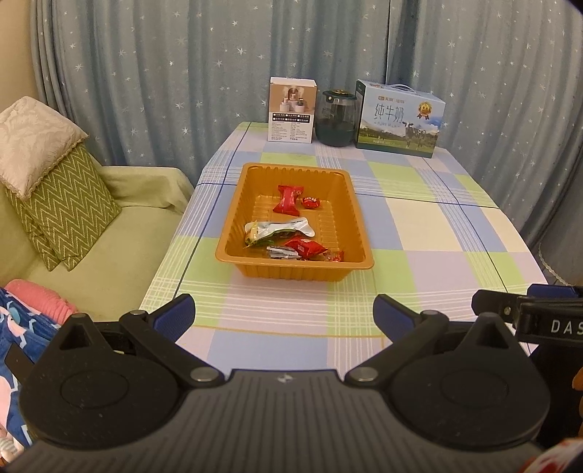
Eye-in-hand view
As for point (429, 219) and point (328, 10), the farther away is point (328, 10).
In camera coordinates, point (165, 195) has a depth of 40 in.
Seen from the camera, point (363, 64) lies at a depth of 30 in.
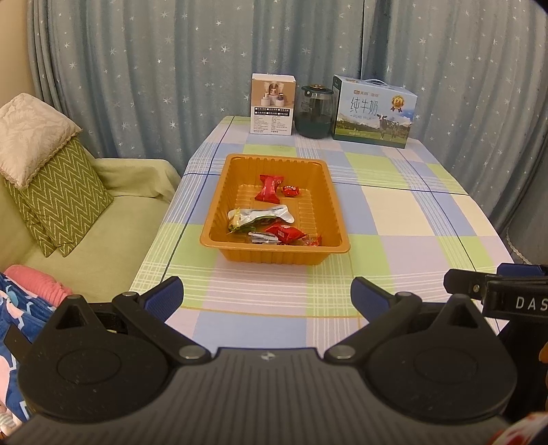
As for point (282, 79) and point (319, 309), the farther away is point (282, 79).
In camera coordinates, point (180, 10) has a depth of 27 in.
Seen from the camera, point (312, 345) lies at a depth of 12 in.
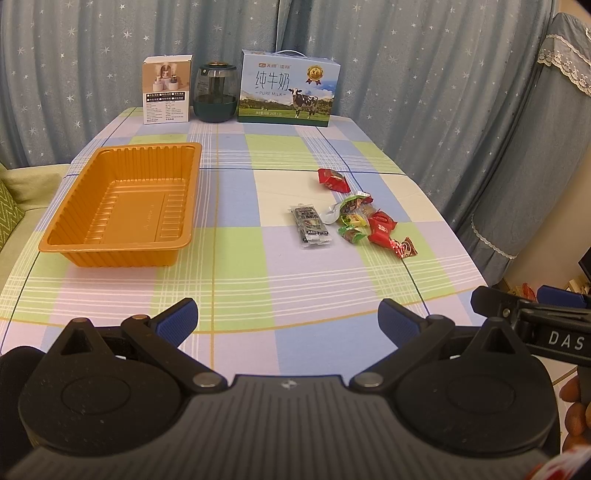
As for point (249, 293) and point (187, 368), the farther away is point (249, 293).
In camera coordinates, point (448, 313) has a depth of 14 in.
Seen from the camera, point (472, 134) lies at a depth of 41 in.
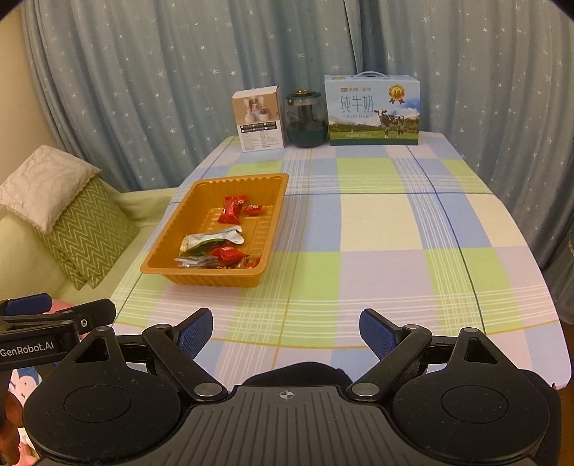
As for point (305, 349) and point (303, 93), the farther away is point (303, 93).
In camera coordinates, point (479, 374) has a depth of 2 in.
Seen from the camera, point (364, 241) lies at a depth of 18 in.
